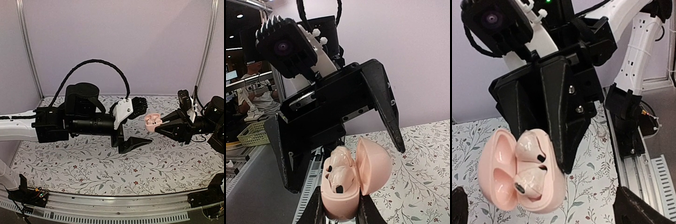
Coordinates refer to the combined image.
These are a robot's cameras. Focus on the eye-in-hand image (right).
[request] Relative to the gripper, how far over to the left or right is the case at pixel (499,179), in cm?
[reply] left: 2.2
